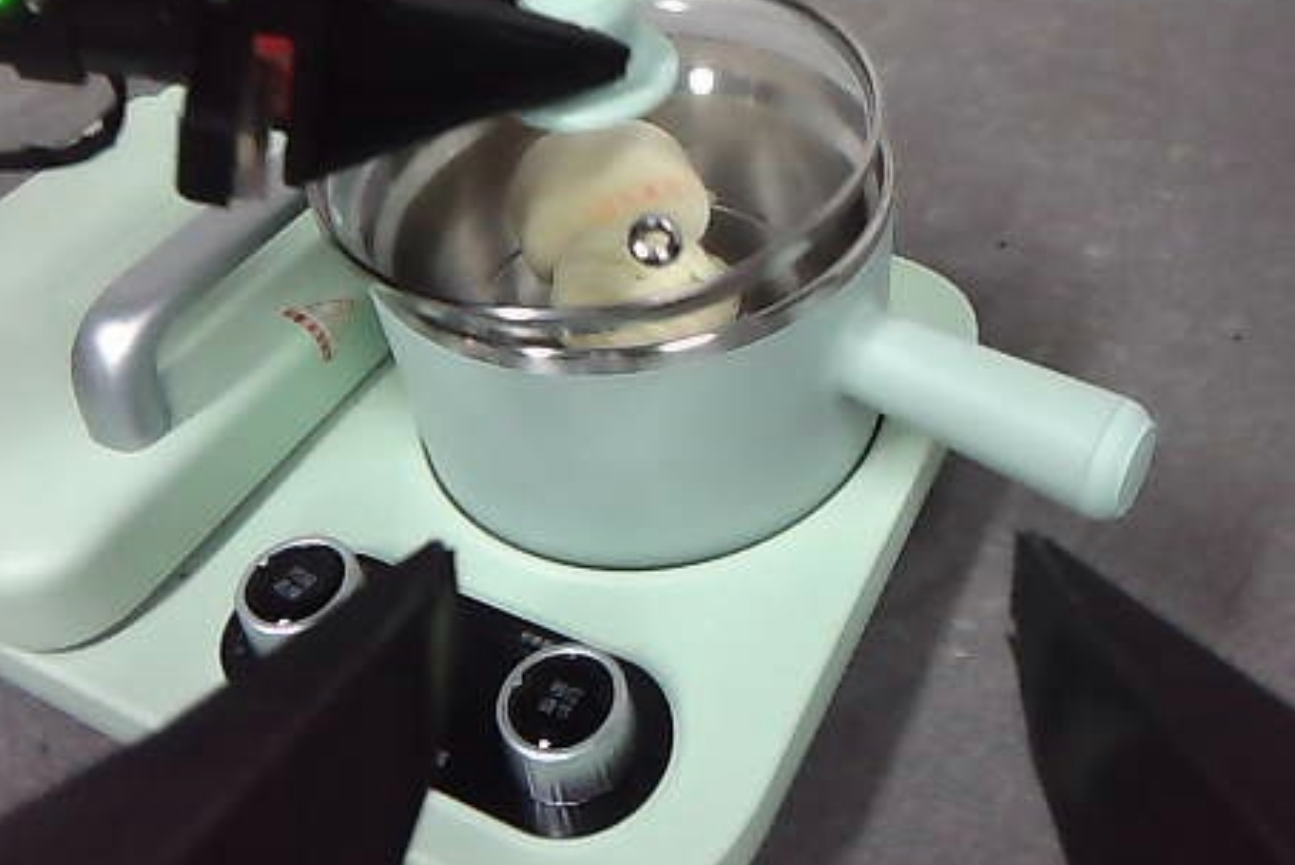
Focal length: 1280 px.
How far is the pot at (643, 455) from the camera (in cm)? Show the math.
True size ≈ 14.6 cm
Opposite edges: (472, 512), (892, 236)
Size in the image = √((892 − 472)² + (512 − 236)²) = 503 px
Distance = focal length × true size / size in the image = 1280 × 14.6 / 503 = 37.2 cm
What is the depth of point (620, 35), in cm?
33.9
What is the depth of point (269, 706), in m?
0.09
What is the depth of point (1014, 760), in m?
0.38
